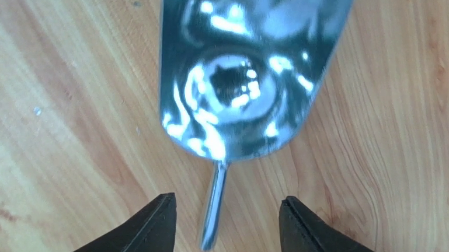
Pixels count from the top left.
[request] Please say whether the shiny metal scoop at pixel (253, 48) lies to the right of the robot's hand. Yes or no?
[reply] Yes
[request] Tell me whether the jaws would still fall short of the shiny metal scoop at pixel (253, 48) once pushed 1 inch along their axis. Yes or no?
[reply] Yes
